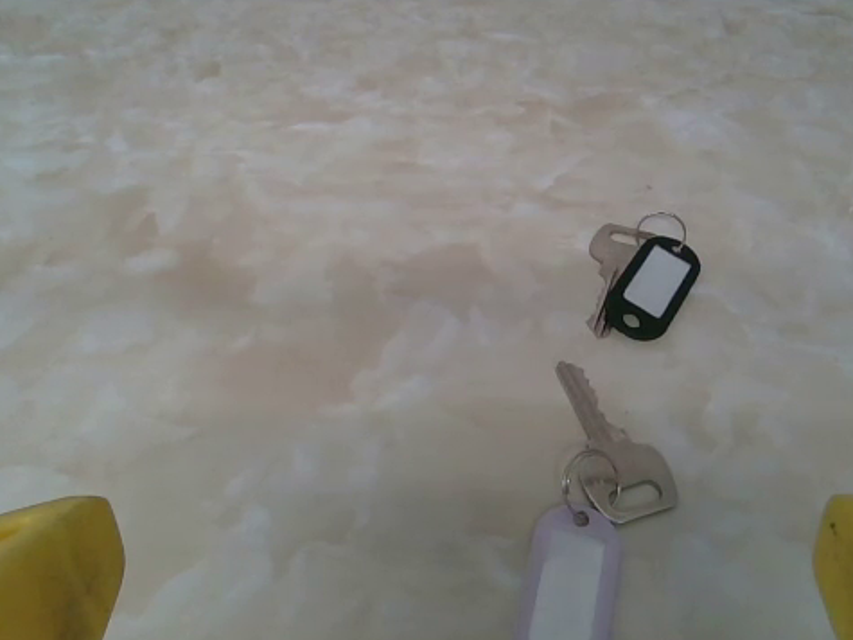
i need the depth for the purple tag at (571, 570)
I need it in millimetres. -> That's 176 mm.
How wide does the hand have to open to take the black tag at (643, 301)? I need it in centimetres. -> Roughly 2 cm.
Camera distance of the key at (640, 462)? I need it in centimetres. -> 20 cm, roughly.
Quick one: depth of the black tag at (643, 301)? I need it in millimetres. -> Around 236 mm.
